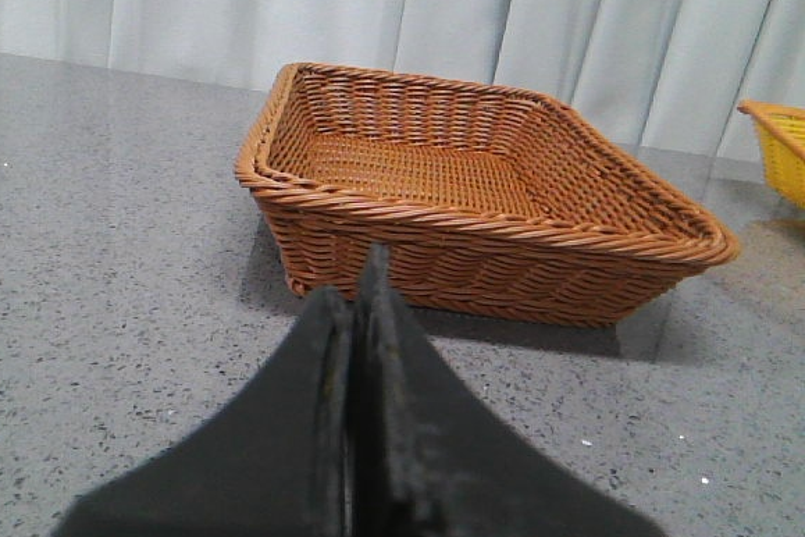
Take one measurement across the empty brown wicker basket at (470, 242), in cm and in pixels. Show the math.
Real size ≈ 23.8 cm
Opposite edges: (236, 171), (723, 226)
Size in the image = √((723 − 236)² + (226 − 171)²) = 490 px
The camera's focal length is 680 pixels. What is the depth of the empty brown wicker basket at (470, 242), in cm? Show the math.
Depth = focal length × real size ÷ size in the image = 680 × 23.8 ÷ 490 = 33.0 cm
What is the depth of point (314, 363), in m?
0.086
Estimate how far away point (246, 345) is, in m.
0.298
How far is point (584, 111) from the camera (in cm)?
79.8
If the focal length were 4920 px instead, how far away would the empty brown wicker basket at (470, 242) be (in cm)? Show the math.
Depth = focal length × real size ÷ size in the image = 4920 × 23.8 ÷ 490 = 239.0 cm
